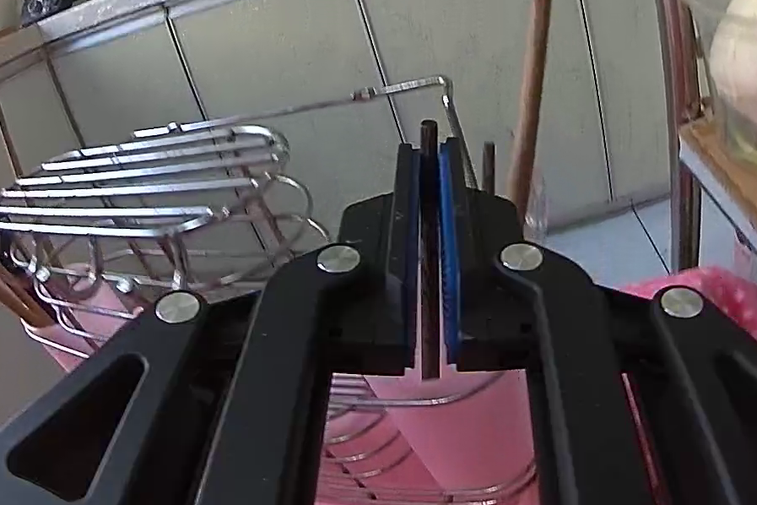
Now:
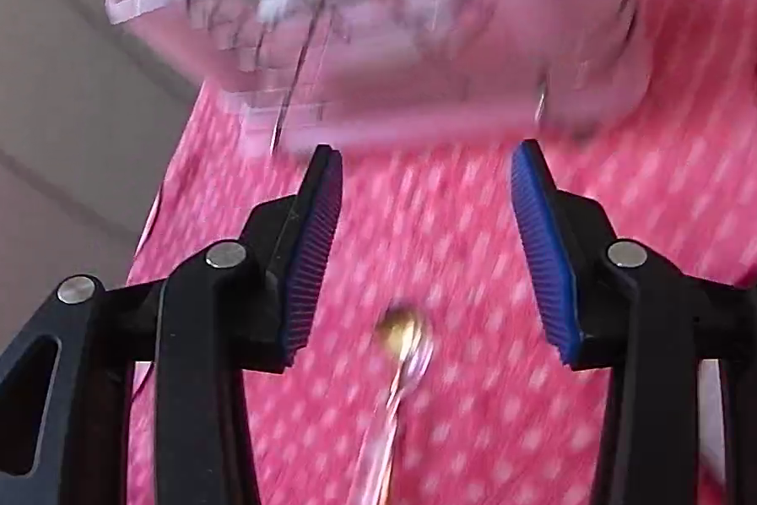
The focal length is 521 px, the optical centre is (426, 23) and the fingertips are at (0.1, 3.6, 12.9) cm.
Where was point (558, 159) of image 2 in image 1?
out of view
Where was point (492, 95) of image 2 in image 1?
[395, 502]
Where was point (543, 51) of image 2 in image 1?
[451, 488]
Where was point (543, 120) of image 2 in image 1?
out of view
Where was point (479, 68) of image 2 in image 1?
[385, 488]
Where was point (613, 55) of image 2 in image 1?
[517, 490]
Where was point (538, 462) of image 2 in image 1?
out of view
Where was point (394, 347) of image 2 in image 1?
out of view
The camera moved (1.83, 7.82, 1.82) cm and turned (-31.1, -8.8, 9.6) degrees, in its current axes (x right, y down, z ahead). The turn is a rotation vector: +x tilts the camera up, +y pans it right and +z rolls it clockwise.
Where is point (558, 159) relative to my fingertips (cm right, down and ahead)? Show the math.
Same point in image 1: out of view, so can't triangulate
Estimated depth: about 25.6 cm
Right of the camera: about 6.8 cm
Down from the camera: about 7.0 cm
From the fingertips = (right, down, depth) - fingertips = (6.8, 7.0, 25.6) - (0.1, 3.6, 12.9) = (6.7, 3.4, 12.7) cm
Would closing now pinch that exact spot? no
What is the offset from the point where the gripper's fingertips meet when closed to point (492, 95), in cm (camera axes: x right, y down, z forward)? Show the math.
Same point in image 1: (395, 502)
Lens distortion: too large to triangulate
Estimated depth: about 25.6 cm
Right of the camera = (x - centre x) * depth / focal length = (492 - 426) * 25.6 / 521 = 3.2 cm
Down from the camera = (y - centre y) * depth / focal length = (95 - 23) * 25.6 / 521 = 3.5 cm
From the fingertips = (right, down, depth) - fingertips = (3.2, 3.5, 25.6) - (0.1, 3.6, 12.9) = (3.1, -0.1, 12.7) cm
Would closing now pinch that exact spot? no
